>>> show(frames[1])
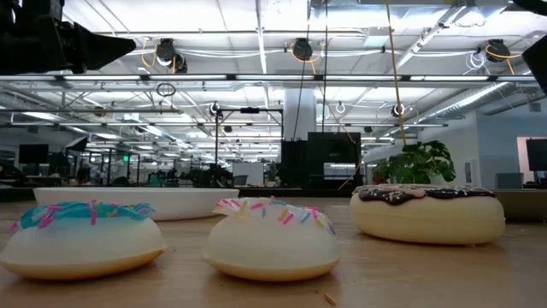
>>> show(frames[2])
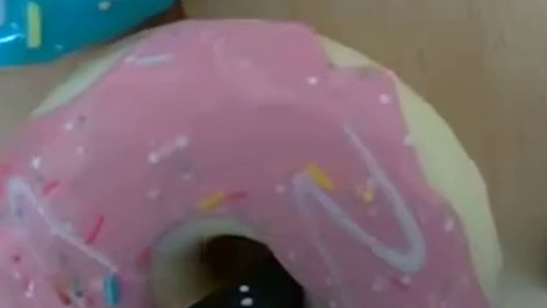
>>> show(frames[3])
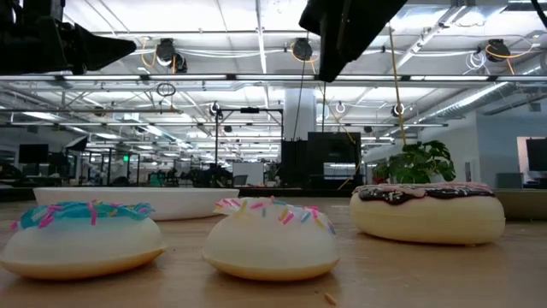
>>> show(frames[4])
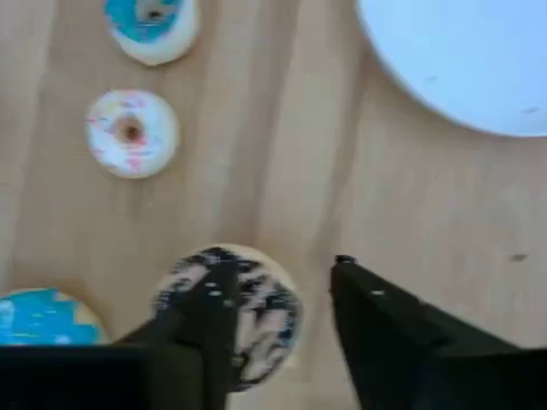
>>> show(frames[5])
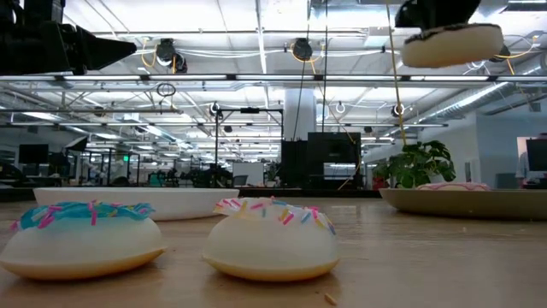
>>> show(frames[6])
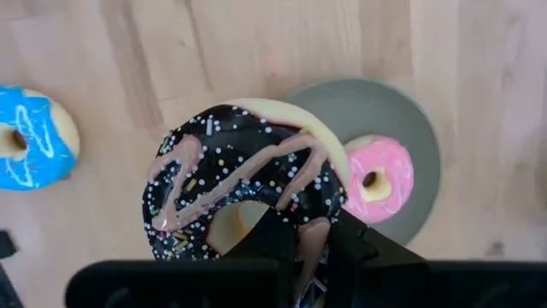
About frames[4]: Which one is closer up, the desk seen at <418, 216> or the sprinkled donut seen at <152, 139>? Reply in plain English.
Between the sprinkled donut seen at <152, 139> and the desk seen at <418, 216>, the nearer to the camera turns out to be the sprinkled donut.
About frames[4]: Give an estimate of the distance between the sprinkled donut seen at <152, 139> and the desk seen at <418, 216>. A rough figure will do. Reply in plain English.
The direct distance between the sprinkled donut seen at <152, 139> and the desk seen at <418, 216> works out to 16 centimeters.
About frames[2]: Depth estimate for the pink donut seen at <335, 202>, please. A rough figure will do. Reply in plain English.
By my estimate, the pink donut seen at <335, 202> is 8 centimeters from the camera.
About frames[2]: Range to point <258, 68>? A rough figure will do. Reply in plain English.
The camera is separated from point <258, 68> by 8 centimeters.
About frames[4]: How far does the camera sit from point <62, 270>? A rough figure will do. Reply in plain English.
From where the picture was taken, point <62, 270> is about 21 centimeters away.
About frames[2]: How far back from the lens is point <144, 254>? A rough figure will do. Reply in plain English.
The distance between the lens and point <144, 254> is 9 centimeters.
